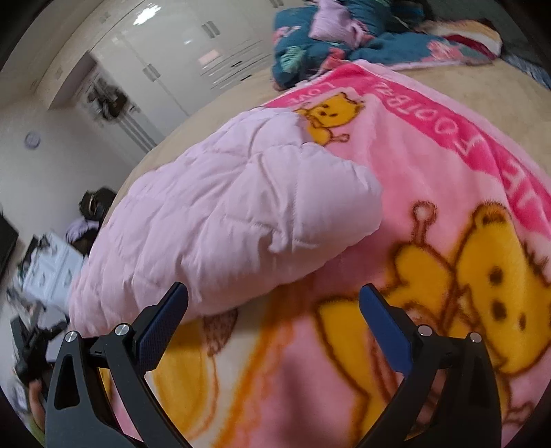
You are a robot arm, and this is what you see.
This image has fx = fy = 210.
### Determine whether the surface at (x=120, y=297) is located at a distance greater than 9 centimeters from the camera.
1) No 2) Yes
2

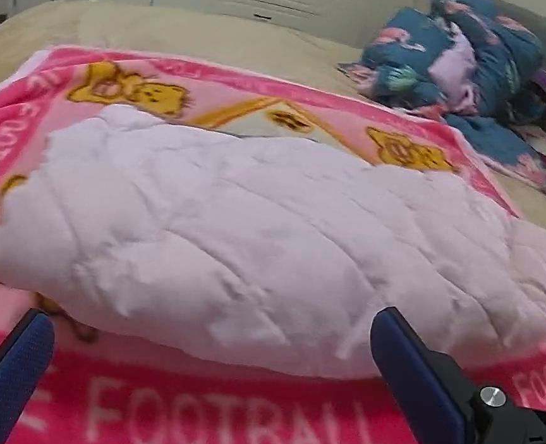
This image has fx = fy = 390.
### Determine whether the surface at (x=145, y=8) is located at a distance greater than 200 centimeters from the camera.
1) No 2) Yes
1

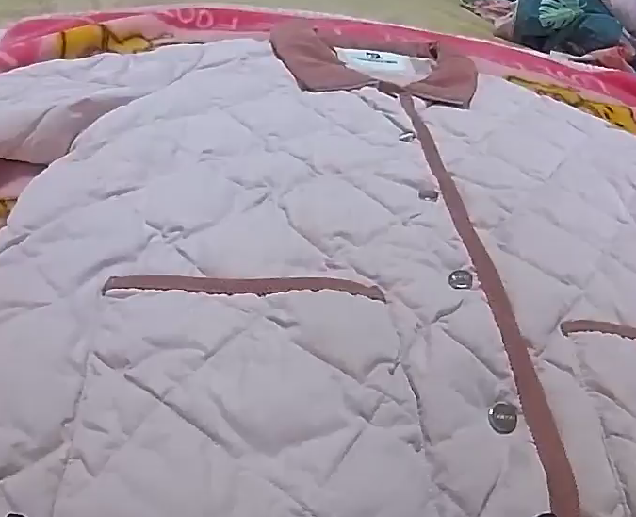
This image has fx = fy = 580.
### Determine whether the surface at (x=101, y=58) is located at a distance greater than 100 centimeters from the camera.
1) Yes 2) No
2

